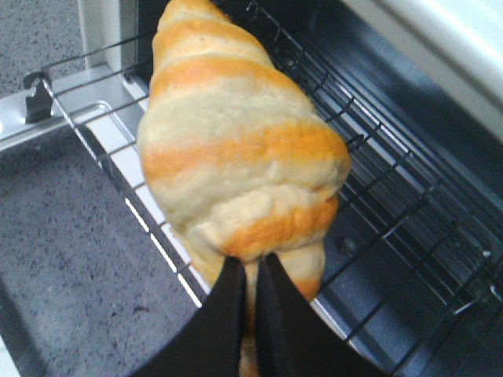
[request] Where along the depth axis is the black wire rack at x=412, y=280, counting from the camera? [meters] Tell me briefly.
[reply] About 0.25 m from the camera.
